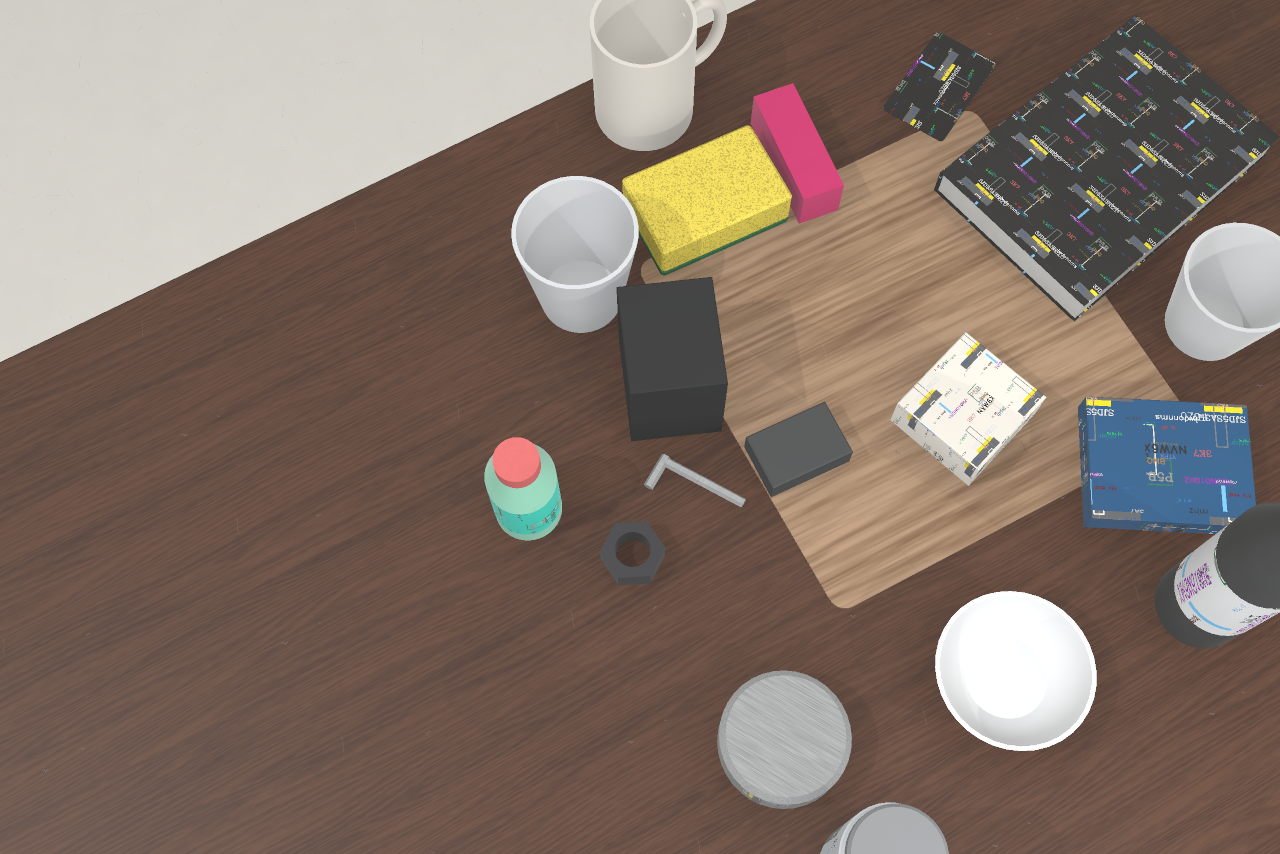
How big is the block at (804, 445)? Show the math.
Real size ≈ 6.6 cm
Edge pixels: (756, 468), (840, 429)
Apparent size = √((840 − 756)² + (468 − 429)²) = 93 px
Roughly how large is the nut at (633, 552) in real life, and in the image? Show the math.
Real size ≈ 4.3 cm
Edge pixels: (600, 554), (664, 551)
Apparent size = √((664 − 600)² + (554 − 551)²) = 64 px
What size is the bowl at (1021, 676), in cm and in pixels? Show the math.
Real size ≈ 10.4 cm
Edge pixels: (957, 612), (1074, 729)
Apparent size = √((1074 − 957)² + (729 − 612)²) = 165 px
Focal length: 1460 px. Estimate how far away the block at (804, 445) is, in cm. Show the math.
Depth = focal length × real size / apparent size = 1460 × 6.6 / 93 = 103.6 cm
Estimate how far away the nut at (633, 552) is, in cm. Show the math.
Depth = focal length × real size / apparent size = 1460 × 4.3 / 64 = 98.1 cm
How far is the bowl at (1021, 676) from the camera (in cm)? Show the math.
Depth = focal length × real size / apparent size = 1460 × 10.4 / 165 = 92.0 cm
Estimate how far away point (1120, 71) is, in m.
1.110
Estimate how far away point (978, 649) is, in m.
0.981
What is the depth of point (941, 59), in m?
1.146
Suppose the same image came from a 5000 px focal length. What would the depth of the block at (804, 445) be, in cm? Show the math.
Depth = focal length × real size / apparent size = 5000 × 6.6 / 93 = 354.8 cm
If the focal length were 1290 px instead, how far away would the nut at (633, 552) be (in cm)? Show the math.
Depth = focal length × real size / apparent size = 1290 × 4.3 / 64 = 86.7 cm
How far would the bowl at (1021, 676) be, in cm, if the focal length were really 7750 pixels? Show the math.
Depth = focal length × real size / apparent size = 7750 × 10.4 / 165 = 488.5 cm
